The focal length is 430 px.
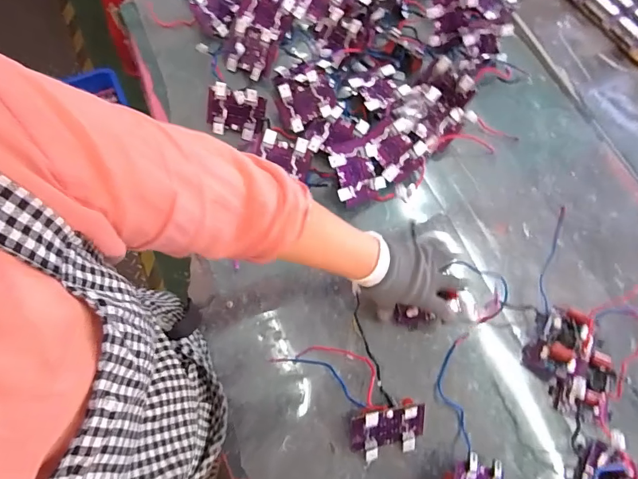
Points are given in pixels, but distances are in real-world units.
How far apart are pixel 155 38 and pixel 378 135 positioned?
0.470 metres

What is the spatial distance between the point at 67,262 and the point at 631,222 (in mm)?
825

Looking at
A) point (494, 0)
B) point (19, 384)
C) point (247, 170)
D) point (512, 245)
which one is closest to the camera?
point (19, 384)

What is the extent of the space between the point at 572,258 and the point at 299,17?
632mm

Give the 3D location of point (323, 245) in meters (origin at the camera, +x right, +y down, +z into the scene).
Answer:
(0.004, 0.006, 0.479)

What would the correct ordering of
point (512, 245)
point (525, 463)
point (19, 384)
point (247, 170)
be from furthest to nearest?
point (512, 245) > point (525, 463) > point (247, 170) > point (19, 384)

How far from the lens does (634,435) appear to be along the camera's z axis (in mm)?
623

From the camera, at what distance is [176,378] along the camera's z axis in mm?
373

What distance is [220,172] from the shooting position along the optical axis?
359 mm

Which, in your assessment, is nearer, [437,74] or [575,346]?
[575,346]

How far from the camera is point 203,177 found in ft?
1.100

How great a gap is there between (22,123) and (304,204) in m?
0.270

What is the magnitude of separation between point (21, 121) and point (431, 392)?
57.2cm

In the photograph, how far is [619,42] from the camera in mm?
857

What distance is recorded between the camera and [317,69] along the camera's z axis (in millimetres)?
730

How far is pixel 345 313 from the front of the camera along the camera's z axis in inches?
25.22

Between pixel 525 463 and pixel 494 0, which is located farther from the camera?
pixel 494 0

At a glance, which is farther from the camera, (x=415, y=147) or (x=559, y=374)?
(x=415, y=147)

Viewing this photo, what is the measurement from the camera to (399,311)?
644 millimetres

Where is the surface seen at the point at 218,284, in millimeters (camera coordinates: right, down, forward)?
(-152, 67, 647)

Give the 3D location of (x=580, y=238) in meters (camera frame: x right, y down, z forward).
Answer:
(0.424, -0.002, 0.713)

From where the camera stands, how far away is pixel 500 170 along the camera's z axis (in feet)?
2.430

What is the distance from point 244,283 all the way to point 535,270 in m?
0.457
